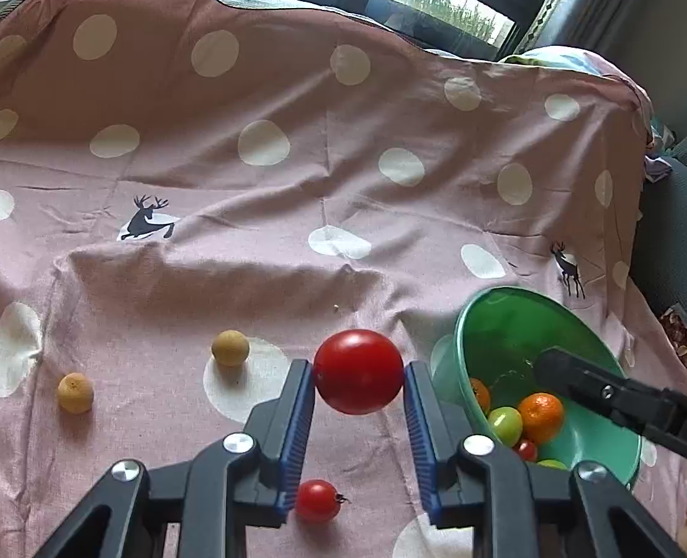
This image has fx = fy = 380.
### I want to know how far the spot at (527, 224) is from the camera. I need it in millimetres.
I'd say 555 mm.

### Between the spot at (632, 365) and the spot at (546, 442), what's closest to the camera?
The spot at (546, 442), by the look of it.

### From the camera's point of view, how much farther is the spot at (412, 319) than the spot at (65, 378) in millimetres?
Around 129 mm, I think.

### How far away does the spot at (183, 221) sit from the point where this was shot in millimetres?
Around 313 mm.

### Looking at this photo, what's the depth of the spot at (443, 169) in millimetres?
About 547 mm.

